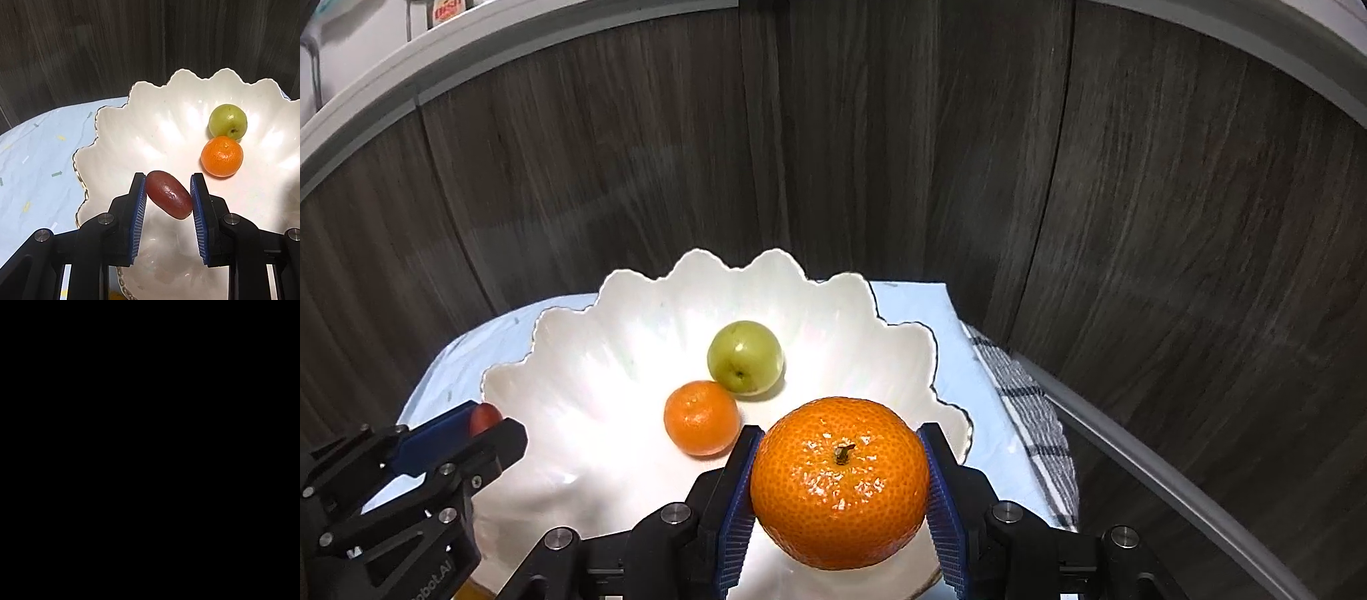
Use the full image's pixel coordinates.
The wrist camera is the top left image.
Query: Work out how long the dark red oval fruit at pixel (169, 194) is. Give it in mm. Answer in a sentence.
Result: Based on the photo, the length of the dark red oval fruit at pixel (169, 194) is estimated at 32 mm.
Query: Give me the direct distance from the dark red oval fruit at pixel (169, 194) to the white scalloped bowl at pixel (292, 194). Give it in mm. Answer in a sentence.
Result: distance from the dark red oval fruit at pixel (169, 194) to the white scalloped bowl at pixel (292, 194) is roughly 176 mm
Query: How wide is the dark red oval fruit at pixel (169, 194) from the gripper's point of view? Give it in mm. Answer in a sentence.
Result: The dark red oval fruit at pixel (169, 194) is roughly 17 mm across.
